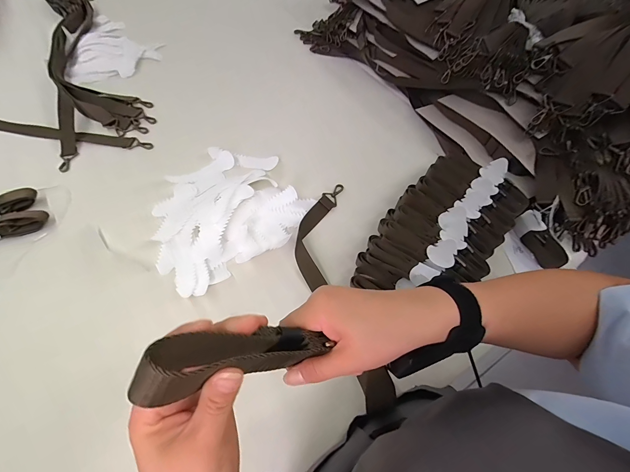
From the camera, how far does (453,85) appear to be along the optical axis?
2.573 feet

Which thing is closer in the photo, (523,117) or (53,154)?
(523,117)

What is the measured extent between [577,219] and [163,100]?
3.581ft

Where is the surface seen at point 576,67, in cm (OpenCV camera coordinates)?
(51.4, -33.1, 59.8)

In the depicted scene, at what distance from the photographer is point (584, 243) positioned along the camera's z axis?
2.127 feet

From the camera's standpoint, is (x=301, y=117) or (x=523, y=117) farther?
(x=301, y=117)

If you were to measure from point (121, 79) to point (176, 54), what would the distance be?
0.197 metres

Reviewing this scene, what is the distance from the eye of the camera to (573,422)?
207 mm

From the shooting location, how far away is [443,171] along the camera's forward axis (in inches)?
25.23

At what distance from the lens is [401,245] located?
54.7 centimetres

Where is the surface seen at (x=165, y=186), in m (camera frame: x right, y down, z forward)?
(-0.349, -0.115, 0.707)

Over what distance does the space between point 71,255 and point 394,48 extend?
971 millimetres

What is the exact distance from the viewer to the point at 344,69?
968 mm

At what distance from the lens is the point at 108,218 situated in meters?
0.670

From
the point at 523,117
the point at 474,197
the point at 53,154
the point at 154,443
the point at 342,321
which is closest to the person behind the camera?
the point at 154,443

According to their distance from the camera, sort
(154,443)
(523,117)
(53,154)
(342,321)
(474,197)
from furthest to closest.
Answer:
(53,154) > (523,117) > (474,197) > (342,321) > (154,443)

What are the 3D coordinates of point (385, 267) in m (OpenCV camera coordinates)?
(0.129, 0.059, 0.559)

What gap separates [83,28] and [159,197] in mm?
873

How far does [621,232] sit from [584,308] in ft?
1.840

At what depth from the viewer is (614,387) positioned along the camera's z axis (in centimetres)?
22.3

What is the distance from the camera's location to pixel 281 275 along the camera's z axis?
1.987ft

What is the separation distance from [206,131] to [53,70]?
0.509 meters

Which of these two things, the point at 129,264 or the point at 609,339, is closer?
the point at 609,339
